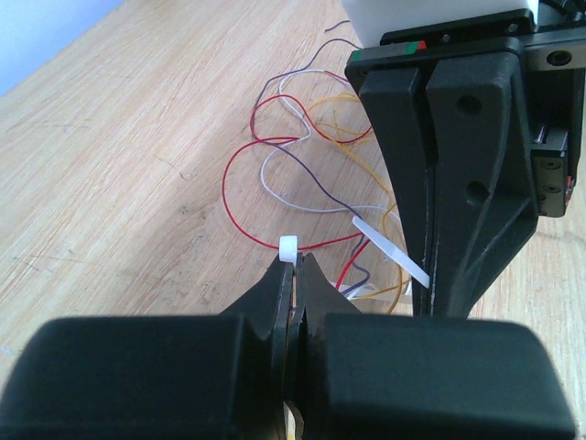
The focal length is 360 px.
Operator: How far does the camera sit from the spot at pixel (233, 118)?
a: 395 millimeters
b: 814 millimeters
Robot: a
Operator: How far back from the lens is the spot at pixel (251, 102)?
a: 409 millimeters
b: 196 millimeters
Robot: a
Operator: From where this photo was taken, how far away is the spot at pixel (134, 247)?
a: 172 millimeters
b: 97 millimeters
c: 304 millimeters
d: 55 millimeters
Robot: c
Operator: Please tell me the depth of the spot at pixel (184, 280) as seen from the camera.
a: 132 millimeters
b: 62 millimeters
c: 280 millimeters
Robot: c
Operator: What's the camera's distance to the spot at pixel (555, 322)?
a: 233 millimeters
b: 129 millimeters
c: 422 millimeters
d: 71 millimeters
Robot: a
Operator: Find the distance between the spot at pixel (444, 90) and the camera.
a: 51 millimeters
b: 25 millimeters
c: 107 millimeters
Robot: c
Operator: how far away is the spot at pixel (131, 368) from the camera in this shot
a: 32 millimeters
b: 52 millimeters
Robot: a
